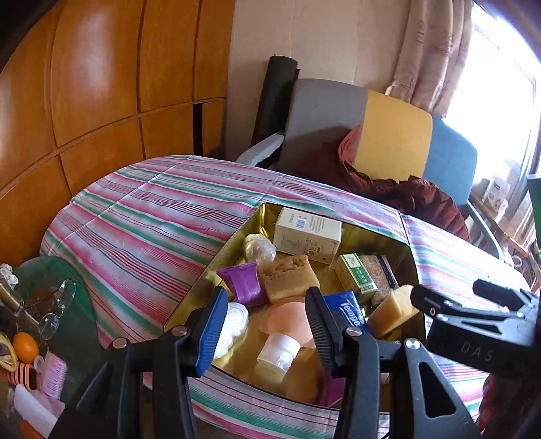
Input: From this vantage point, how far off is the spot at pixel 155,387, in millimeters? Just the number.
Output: 45
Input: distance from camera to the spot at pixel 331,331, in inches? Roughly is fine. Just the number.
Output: 3
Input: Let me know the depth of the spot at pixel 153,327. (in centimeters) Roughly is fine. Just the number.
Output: 21
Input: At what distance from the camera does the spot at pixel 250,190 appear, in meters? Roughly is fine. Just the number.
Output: 0.48
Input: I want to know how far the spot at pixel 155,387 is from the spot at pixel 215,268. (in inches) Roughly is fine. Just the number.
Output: 8
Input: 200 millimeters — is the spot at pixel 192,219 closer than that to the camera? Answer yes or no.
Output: no
